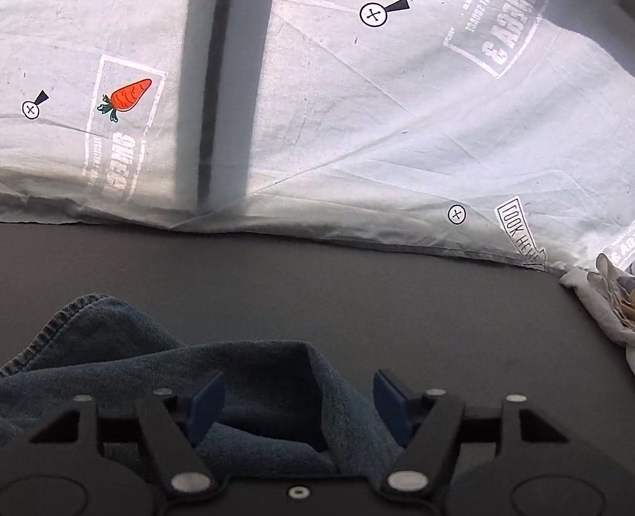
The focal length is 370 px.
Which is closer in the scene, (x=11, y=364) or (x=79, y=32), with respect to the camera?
(x=11, y=364)

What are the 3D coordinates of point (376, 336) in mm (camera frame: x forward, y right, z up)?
(340, 55, -73)

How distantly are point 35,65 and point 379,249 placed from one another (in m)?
0.484

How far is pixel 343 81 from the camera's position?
13.93 inches

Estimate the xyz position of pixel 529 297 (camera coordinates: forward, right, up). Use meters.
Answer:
(0.450, 0.292, -0.049)

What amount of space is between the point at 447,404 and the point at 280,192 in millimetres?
370

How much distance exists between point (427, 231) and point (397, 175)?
0.092m

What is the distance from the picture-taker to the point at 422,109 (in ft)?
1.251

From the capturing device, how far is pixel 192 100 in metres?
0.348

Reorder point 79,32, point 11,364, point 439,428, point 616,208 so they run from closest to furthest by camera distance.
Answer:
point 439,428
point 11,364
point 79,32
point 616,208

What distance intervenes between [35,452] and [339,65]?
0.384 meters

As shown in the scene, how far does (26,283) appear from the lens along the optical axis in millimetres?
295

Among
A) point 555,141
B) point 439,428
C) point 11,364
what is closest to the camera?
point 439,428

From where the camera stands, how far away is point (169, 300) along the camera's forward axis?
0.324 metres

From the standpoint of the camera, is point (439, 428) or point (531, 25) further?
point (531, 25)

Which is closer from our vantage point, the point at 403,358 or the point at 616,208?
the point at 403,358

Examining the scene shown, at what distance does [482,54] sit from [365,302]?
30.7 cm

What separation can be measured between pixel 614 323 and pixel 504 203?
23.8 centimetres

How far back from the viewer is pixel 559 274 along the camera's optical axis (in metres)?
0.520

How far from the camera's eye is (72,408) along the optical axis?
0.072m

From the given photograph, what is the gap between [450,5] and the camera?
301mm

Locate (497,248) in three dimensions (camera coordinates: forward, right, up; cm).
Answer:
(50.6, 26.8, 1.7)

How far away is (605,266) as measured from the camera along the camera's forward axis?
43.7cm
